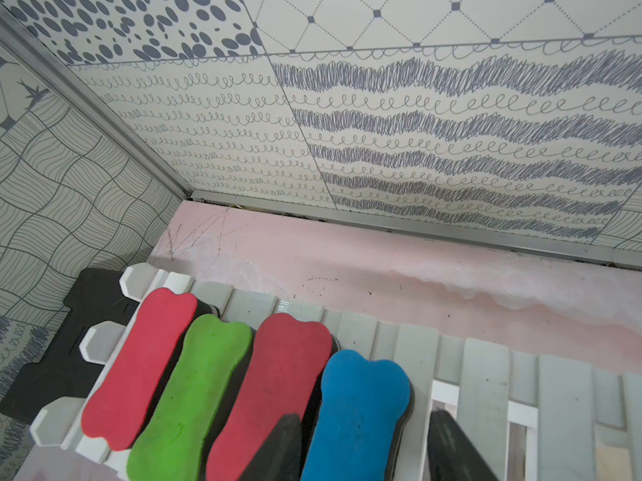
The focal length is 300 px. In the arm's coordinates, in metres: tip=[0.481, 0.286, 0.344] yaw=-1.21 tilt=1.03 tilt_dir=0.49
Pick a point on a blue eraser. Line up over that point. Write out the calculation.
Blue eraser: pixel (366, 404)
Going straight down, the gripper lands at: (374, 431)
Offset right in the picture: about -0.003 m
Offset up in the picture: about 0.009 m
Picture right, in the arm's axes = (cos(yaw), sin(yaw)) = (cos(-1.21), sin(-1.21)) = (0.353, -0.936)
Picture up, in the arm's axes = (-sin(yaw), cos(yaw)) = (0.936, 0.353)
Move = offset right * picture right + offset up * picture up = -0.003 * (0.353, -0.936) + 0.009 * (0.936, 0.353) = (0.007, 0.006) m
Target = tip + move = (0.481, 0.286) + (0.007, 0.006) = (0.488, 0.292) m
Length of the move = sqrt(0.007^2 + 0.006^2) = 0.009 m
Lined up before the move (within 0.02 m)? 0.009 < 0.02, so yes
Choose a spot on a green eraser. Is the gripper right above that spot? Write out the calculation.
Green eraser: pixel (165, 456)
Going straight down, the gripper lands at: (374, 431)
Offset right in the picture: about -0.090 m
Offset up in the picture: about -0.009 m
Picture right, in the arm's axes = (cos(yaw), sin(yaw)) = (cos(-1.21), sin(-1.21)) = (0.353, -0.936)
Picture up, in the arm's axes = (-sin(yaw), cos(yaw)) = (0.936, 0.353)
Move = offset right * picture right + offset up * picture up = -0.090 * (0.353, -0.936) + (-0.009) * (0.936, 0.353) = (-0.040, 0.081) m
Target = tip + move = (0.481, 0.286) + (-0.040, 0.081) = (0.441, 0.367) m
Length of the move = sqrt((-0.040)^2 + 0.081^2) = 0.090 m
Lined up (within 0.02 m)? 0.090 >= 0.02, so no
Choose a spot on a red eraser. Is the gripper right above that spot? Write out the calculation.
Red eraser: pixel (118, 408)
Going straight down, the gripper lands at: (374, 431)
Offset right in the picture: about -0.123 m
Offset up in the picture: about 0.008 m
Picture right, in the arm's axes = (cos(yaw), sin(yaw)) = (cos(-1.21), sin(-1.21)) = (0.353, -0.936)
Picture up, in the arm's axes = (-sin(yaw), cos(yaw)) = (0.936, 0.353)
Move = offset right * picture right + offset up * picture up = -0.123 * (0.353, -0.936) + 0.008 * (0.936, 0.353) = (-0.036, 0.118) m
Target = tip + move = (0.481, 0.286) + (-0.036, 0.118) = (0.445, 0.404) m
Length of the move = sqrt((-0.036)^2 + 0.118^2) = 0.123 m
Lined up (within 0.02 m)? 0.123 >= 0.02, so no
